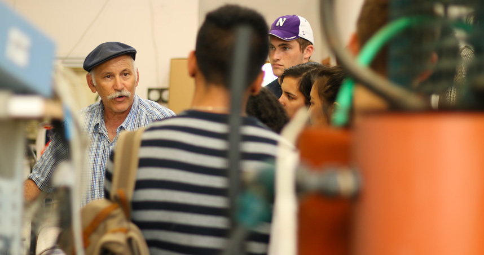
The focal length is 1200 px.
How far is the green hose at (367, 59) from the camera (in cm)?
139.2
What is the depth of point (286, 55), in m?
5.60
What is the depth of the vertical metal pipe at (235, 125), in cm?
126.2
